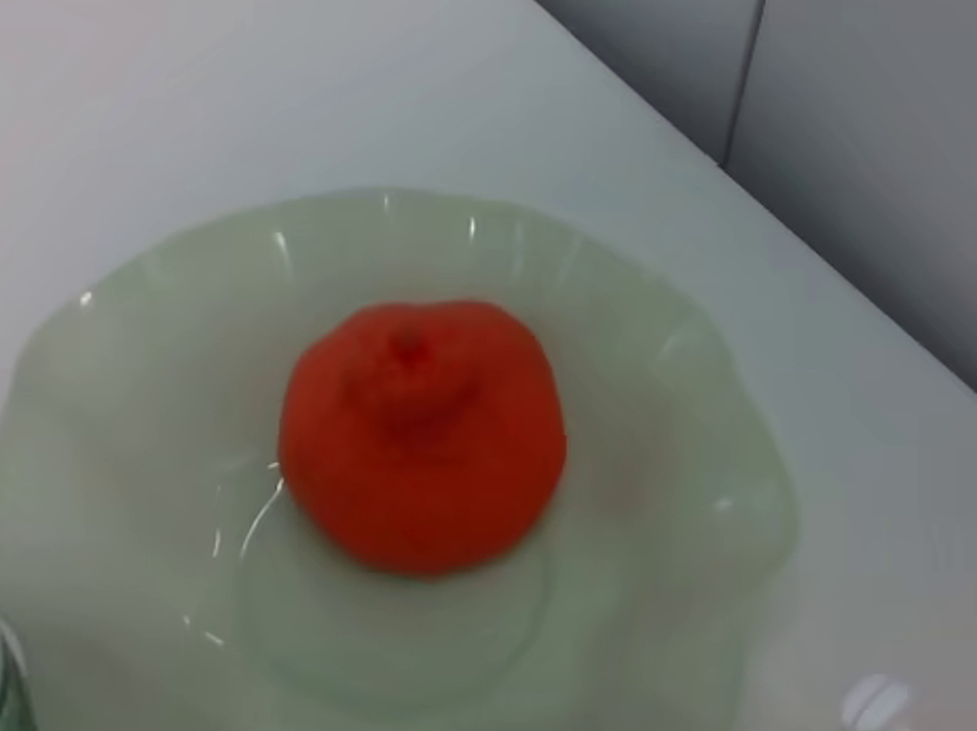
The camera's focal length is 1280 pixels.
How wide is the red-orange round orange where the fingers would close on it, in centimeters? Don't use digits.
eight centimetres
